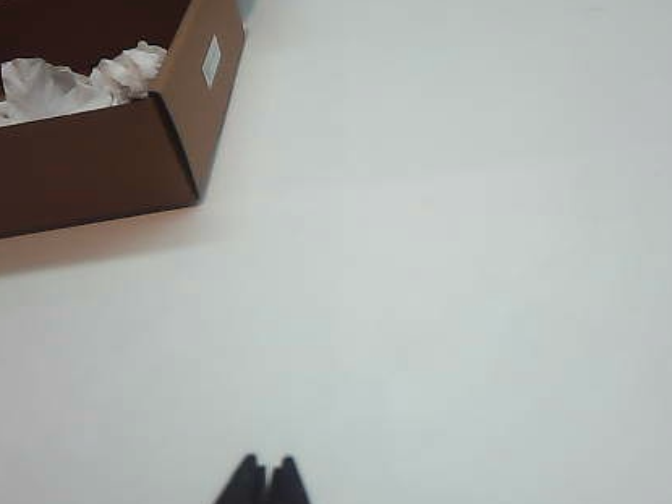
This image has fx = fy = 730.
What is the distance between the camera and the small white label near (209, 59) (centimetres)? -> Looks like 40.0 cm.
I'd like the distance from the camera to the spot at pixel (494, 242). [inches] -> 11.6 in.
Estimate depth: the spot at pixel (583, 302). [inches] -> Its depth is about 10.3 in.
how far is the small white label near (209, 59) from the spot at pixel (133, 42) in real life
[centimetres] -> ~12.2 cm
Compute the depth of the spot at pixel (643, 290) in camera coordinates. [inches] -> The camera is 10.2 in from the spot at pixel (643, 290).
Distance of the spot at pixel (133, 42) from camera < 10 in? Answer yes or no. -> no
